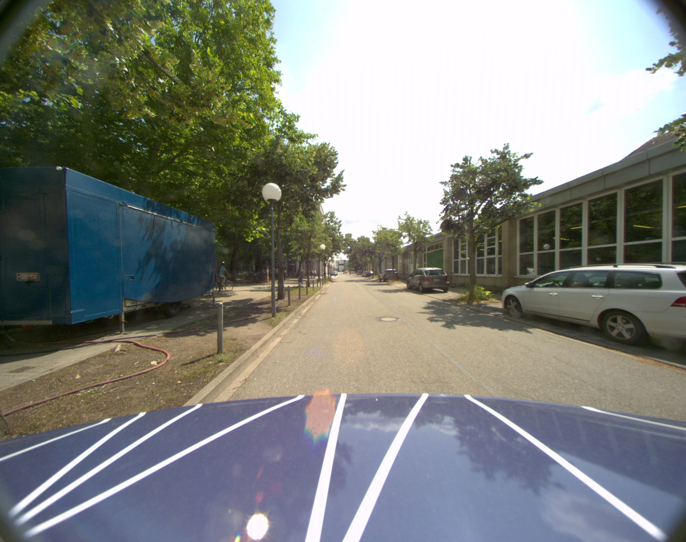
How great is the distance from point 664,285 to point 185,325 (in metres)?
10.0

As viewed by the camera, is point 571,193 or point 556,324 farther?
point 571,193

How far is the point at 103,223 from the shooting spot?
4549mm

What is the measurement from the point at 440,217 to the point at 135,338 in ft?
42.2

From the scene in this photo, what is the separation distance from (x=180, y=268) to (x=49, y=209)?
9.73 ft

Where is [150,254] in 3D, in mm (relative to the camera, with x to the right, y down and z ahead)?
(-4538, -438, 5644)

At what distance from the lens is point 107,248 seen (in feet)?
15.2

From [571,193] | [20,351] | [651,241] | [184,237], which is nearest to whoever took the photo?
[20,351]

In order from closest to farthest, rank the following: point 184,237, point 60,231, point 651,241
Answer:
point 60,231 < point 184,237 < point 651,241

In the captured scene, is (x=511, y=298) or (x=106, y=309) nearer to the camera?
(x=106, y=309)

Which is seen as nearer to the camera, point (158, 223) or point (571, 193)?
point (158, 223)

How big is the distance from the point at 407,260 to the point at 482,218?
82.6 feet

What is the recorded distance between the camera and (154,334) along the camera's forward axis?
550 cm

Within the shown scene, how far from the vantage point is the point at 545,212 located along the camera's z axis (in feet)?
34.6

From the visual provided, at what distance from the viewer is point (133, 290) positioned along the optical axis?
521 centimetres

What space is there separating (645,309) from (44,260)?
9977 millimetres

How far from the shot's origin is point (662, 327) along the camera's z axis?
3.91 metres

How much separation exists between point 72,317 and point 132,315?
4.13 feet

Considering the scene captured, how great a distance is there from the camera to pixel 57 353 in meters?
4.16

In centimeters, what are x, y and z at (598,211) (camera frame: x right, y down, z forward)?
(1384, -338, 1311)

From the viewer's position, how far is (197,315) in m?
7.92

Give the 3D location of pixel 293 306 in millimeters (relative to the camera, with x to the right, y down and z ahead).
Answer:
(-2077, 1354, 9879)

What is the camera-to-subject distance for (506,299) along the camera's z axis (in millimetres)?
7443
